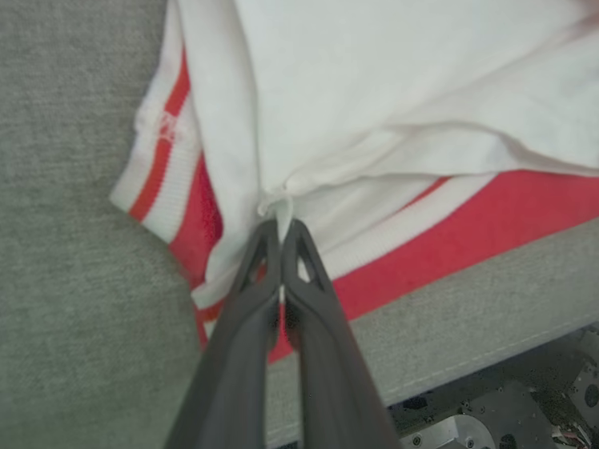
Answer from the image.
The camera sees the white sleeve fabric at <395, 77> at a depth of 108 millimetres.
The straight-line distance between the white sleeve fabric at <395, 77> and the surface at <477, 123> is 27 millimetres.
Of the two, the surface at <566, 434> and the surface at <147, 217>, the one nearest the camera is the surface at <147, 217>.
From the viewpoint of this photo, the surface at <138, 322> is 98 millimetres away.
The estimated depth of the surface at <87, 432> from the camera is 100 millimetres.
